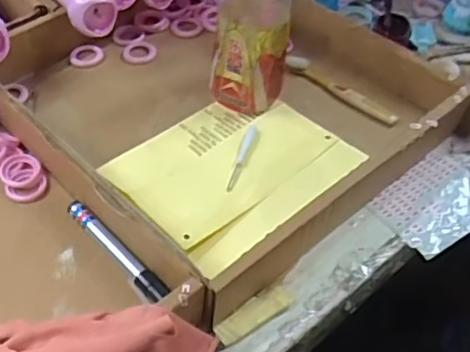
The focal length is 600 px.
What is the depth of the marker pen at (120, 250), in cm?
49.7
